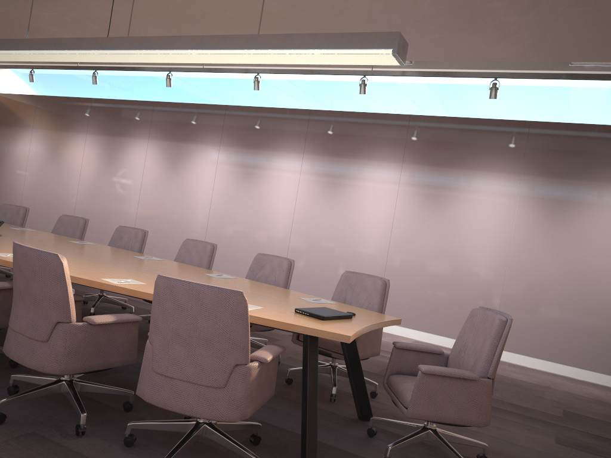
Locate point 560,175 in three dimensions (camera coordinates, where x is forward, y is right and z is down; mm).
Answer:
(6489, 3128, -662)

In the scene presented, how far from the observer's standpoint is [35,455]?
2.53 metres

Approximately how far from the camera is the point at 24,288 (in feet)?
9.24

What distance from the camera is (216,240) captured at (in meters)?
8.64

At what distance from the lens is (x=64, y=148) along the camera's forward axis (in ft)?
33.9

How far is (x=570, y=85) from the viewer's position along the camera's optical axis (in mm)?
6801

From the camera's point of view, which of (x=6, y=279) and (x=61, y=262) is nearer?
(x=61, y=262)

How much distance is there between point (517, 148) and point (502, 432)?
3.96 m

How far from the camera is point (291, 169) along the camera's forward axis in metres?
8.12

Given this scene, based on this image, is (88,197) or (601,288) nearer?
(601,288)

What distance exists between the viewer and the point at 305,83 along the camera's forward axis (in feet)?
27.8

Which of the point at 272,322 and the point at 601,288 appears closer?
the point at 272,322

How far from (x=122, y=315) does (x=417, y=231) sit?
496 centimetres

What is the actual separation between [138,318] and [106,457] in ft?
2.44

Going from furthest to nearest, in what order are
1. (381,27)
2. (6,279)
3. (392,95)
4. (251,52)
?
(392,95), (6,279), (381,27), (251,52)

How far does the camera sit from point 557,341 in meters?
6.39

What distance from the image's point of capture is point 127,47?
4155mm

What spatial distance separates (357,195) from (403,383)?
4.62 m

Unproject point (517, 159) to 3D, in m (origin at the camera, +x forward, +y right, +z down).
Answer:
(6.72, 2.69, -0.88)

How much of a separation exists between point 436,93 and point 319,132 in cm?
177

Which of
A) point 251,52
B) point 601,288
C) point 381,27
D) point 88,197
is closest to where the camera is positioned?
point 251,52

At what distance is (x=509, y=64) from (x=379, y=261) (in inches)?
122

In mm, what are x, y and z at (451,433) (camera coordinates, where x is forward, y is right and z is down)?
(3257, 898, 1258)
